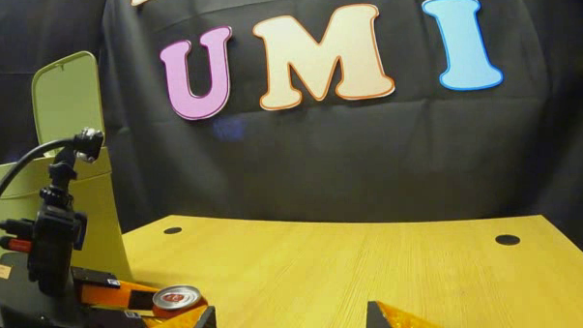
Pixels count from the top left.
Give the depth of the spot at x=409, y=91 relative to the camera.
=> 70.2 cm
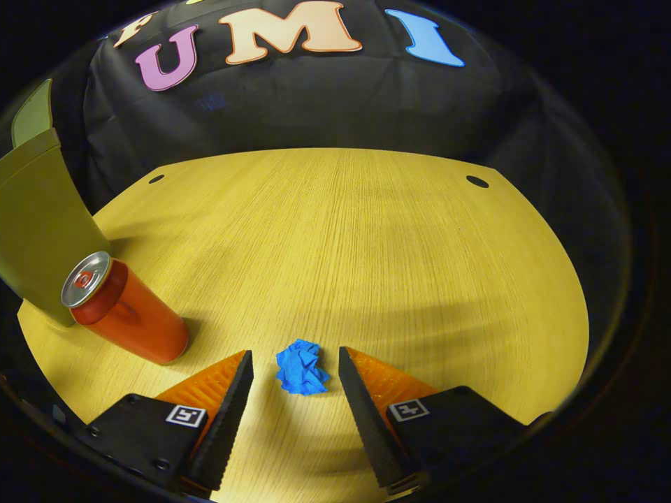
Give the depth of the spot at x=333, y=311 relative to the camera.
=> 18.0 cm
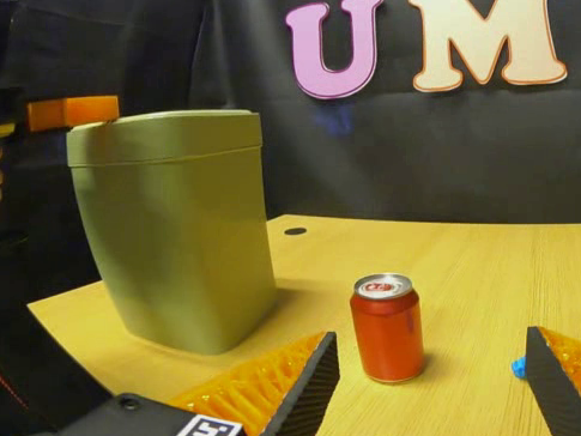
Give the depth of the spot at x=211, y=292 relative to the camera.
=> 39.4 cm
